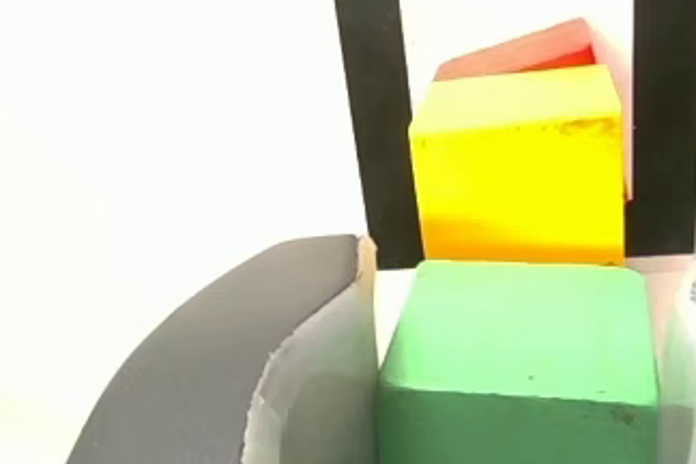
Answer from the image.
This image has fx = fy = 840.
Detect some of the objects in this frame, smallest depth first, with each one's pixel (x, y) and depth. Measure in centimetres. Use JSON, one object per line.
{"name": "yellow cube", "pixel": [523, 166], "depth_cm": 16.3}
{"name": "red cube", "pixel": [568, 44], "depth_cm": 20.1}

